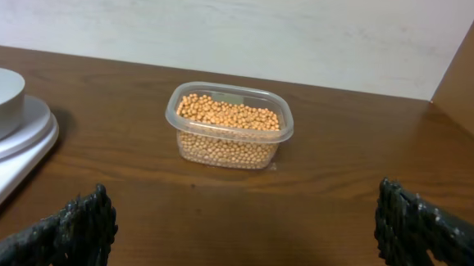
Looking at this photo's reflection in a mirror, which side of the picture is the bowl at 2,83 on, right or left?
right
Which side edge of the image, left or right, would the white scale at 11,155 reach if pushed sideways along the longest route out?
right
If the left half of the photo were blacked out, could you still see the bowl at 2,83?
no
